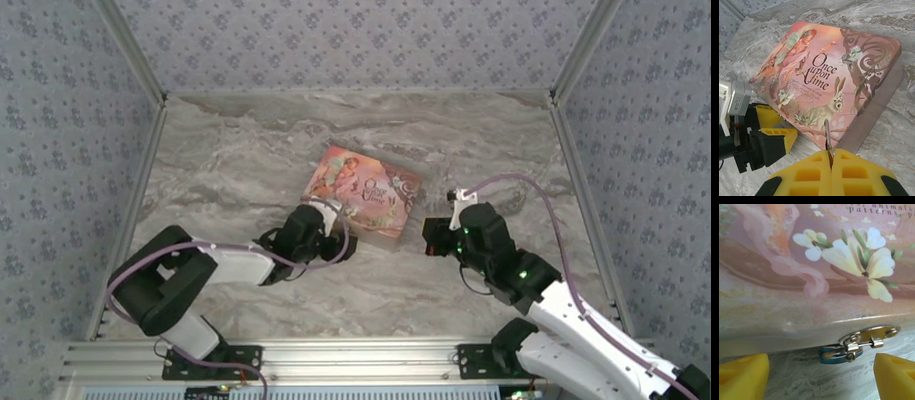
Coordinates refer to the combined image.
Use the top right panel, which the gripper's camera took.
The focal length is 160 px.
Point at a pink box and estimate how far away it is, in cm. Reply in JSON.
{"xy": [832, 78], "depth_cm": 23.6}
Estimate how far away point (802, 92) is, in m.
0.25
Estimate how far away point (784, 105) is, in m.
0.26
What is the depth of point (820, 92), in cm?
23.4
